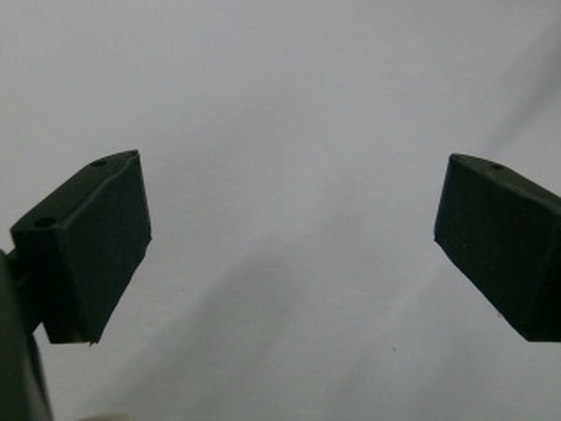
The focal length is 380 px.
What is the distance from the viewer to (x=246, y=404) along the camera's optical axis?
0.123 metres

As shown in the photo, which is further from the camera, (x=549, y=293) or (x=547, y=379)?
(x=547, y=379)

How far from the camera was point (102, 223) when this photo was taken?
0.079 meters

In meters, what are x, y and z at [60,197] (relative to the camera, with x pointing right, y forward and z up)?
(-0.044, 0.075, 0.003)

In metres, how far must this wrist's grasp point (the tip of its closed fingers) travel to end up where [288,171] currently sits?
0.058

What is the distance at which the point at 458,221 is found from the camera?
9.5 centimetres

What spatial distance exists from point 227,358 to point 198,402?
0.052ft

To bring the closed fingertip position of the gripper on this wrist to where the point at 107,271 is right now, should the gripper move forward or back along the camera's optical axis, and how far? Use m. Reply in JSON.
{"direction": "back", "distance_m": 0.027}

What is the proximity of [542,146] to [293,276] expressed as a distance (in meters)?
0.128

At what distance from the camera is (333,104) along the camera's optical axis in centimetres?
18.2

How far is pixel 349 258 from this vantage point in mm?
147

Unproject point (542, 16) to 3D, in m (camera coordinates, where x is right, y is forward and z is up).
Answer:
(0.145, 0.213, 0.107)

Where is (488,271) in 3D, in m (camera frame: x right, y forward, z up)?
(0.047, 0.086, -0.014)

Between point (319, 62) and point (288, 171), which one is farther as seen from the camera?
point (319, 62)

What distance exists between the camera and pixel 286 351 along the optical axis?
0.131m

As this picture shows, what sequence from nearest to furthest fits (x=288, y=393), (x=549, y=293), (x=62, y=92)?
(x=549, y=293) < (x=288, y=393) < (x=62, y=92)

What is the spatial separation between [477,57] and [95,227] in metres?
0.203

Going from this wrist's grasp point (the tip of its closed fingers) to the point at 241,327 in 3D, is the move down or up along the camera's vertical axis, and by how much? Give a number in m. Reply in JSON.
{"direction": "down", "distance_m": 0.046}

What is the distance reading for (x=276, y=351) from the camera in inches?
5.14

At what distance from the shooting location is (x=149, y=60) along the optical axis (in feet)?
0.642

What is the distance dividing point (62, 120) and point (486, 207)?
0.180m

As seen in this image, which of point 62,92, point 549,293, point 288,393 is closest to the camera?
point 549,293

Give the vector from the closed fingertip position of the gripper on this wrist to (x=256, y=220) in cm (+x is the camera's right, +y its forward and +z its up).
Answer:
(-1.2, 4.6, -0.8)

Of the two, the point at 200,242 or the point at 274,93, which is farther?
the point at 274,93

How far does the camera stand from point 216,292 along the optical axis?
0.459ft

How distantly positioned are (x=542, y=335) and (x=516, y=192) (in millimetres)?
29
